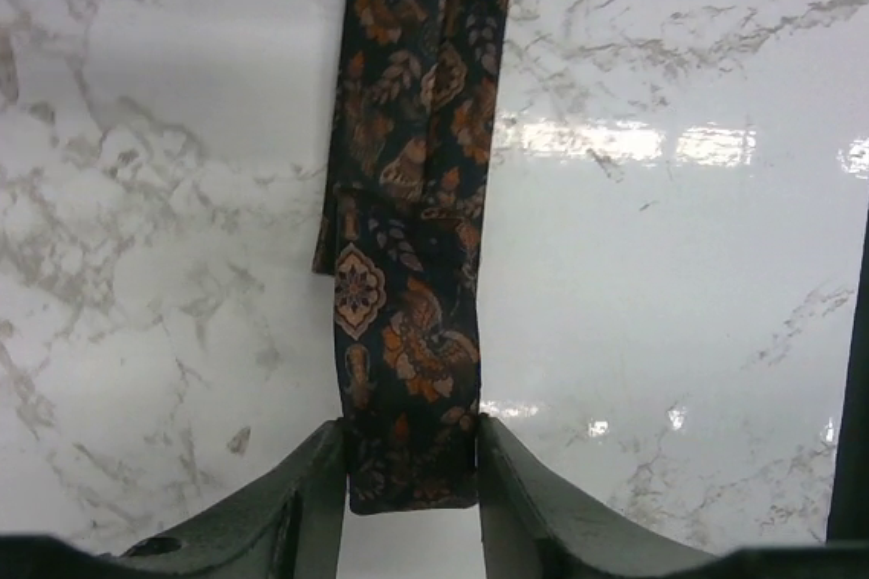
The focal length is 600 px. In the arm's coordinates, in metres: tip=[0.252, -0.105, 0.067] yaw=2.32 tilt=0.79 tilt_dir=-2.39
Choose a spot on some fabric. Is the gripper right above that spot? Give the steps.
Fabric: pixel (399, 240)
Going straight down, the gripper lands at: (410, 433)
Offset right in the image ≈ -0.002 m
Offset up in the image ≈ 0.047 m
Image right, in the arm's axes = (cos(yaw), sin(yaw)) = (cos(2.32), sin(2.32)) = (-0.681, 0.732)
Image up, in the arm's axes = (-sin(yaw), cos(yaw)) = (-0.732, -0.681)
Move = offset right · image right + offset up · image up = -0.002 · (-0.681, 0.732) + 0.047 · (-0.732, -0.681) = (-0.033, -0.033) m
Goal = tip + move = (0.252, -0.105) + (-0.033, -0.033) = (0.219, -0.138) m
Length of the move = √((-0.033)² + (-0.033)²) = 0.047 m
Lined up (within 0.02 m)? 0.047 ≥ 0.02, so no
